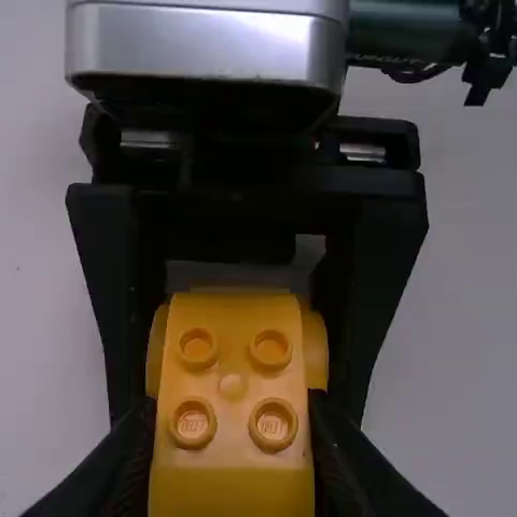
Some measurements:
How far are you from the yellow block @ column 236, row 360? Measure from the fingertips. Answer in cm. 1.3
